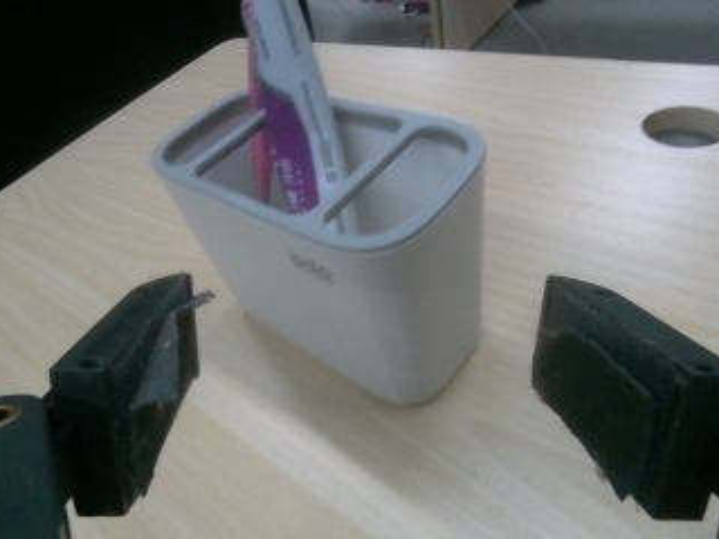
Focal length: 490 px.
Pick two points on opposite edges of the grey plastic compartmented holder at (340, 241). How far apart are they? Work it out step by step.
True size ≈ 13.6 cm
Opposite edges: (197, 239), (480, 259)
Size in the image = √((480 - 197)² + (259 - 239)²) = 284 px
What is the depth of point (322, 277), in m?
0.179
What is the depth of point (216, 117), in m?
0.251
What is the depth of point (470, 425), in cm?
22.2
